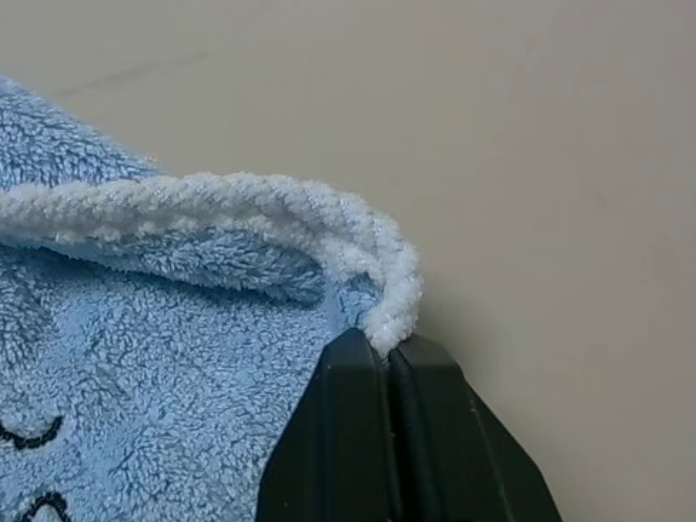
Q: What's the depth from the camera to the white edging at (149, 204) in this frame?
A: Approx. 9.2cm
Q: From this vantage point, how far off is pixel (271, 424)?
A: Approx. 9.4cm
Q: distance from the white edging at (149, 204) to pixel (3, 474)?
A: Approx. 5.1cm
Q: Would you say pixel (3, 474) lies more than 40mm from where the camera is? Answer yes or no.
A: Yes
